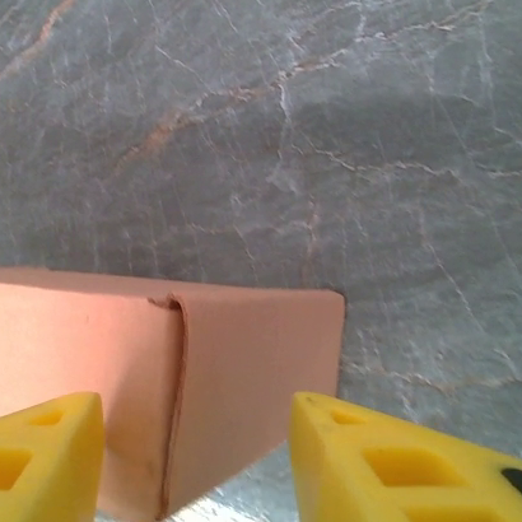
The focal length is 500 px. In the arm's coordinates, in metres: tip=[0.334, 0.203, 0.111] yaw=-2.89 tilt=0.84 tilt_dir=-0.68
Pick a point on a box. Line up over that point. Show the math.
Box: pixel (0, 346)
Where the gripper would land: (226, 406)
Offset right in the picture ≈ -0.053 m
Offset up in the picture ≈ 0.011 m
Picture right, in the arm's axes = (cos(yaw), sin(yaw)) = (cos(-2.89), sin(-2.89)) = (-0.969, -0.249)
Picture up, in the arm's axes = (-sin(yaw), cos(yaw)) = (0.249, -0.969)
Move = offset right × picture right + offset up × picture up = -0.053 × (-0.969, -0.249) + 0.011 × (0.249, -0.969) = (0.054, 0.003) m
New position = tip + move = (0.334, 0.203) + (0.054, 0.003) = (0.388, 0.206) m
Distance to move = √(0.054² + 0.003²) = 0.054 m
Lined up to begin with (within 0.02 m)? 0.054 ≥ 0.02, so no
